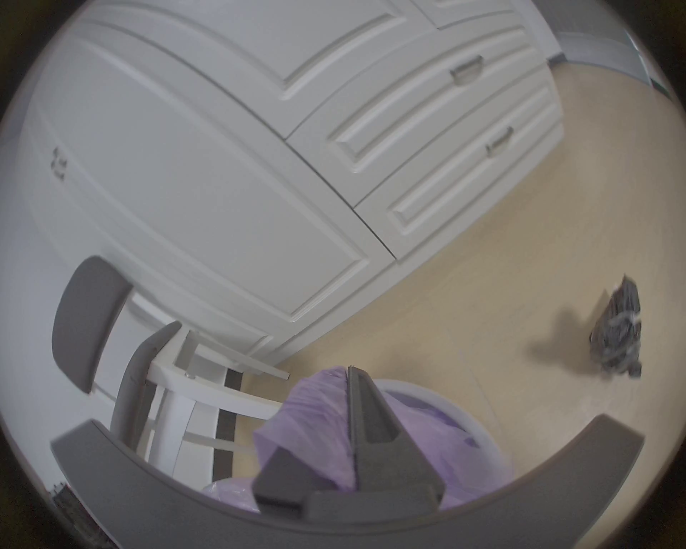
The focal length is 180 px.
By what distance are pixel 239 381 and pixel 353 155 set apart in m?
1.120

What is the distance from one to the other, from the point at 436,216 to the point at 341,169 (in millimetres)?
246

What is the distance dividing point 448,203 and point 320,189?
0.298 metres

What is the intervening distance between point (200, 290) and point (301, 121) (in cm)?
47.1

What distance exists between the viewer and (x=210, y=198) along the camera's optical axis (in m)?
0.305

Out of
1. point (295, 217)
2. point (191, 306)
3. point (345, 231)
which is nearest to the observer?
point (295, 217)

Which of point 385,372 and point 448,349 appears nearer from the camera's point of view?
point 448,349

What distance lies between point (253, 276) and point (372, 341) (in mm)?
350

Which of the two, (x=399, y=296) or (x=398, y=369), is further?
(x=399, y=296)

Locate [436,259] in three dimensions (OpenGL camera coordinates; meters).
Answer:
(0.257, 0.042, -0.477)

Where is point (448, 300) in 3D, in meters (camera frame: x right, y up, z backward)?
(0.244, -0.059, -0.392)

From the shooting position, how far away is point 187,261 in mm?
372

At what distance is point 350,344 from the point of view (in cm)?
52.4

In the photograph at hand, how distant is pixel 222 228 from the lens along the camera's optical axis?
346 mm

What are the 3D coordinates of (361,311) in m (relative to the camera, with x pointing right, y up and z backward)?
(0.057, -0.114, -0.568)

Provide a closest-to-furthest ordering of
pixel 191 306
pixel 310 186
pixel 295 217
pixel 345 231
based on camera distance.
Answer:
pixel 310 186 → pixel 295 217 → pixel 345 231 → pixel 191 306

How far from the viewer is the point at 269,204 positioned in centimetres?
33.9

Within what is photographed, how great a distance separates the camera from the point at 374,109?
0.259 meters

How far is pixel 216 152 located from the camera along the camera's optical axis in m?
0.259

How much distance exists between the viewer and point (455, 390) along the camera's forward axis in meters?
0.278

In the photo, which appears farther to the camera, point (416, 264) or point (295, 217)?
point (416, 264)

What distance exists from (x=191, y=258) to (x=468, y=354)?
639 mm

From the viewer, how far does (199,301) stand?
0.448 metres
